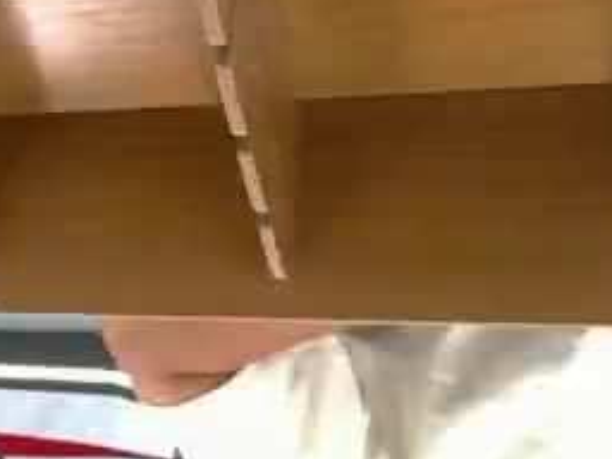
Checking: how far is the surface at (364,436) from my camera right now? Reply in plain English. From the viewpoint of this photo, the surface at (364,436) is 744 mm away.
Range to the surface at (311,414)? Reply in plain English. The estimated depth of the surface at (311,414) from the camera is 710 mm.
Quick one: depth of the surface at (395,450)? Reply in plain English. The range from the camera to the surface at (395,450) is 766 mm.
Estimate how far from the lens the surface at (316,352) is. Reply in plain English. From where the picture was taken, the surface at (316,352) is about 718 mm away.
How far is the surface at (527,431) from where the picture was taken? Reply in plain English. The surface at (527,431) sits 821 mm from the camera.
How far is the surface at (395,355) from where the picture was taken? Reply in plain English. The surface at (395,355) lies at roughly 776 mm from the camera.
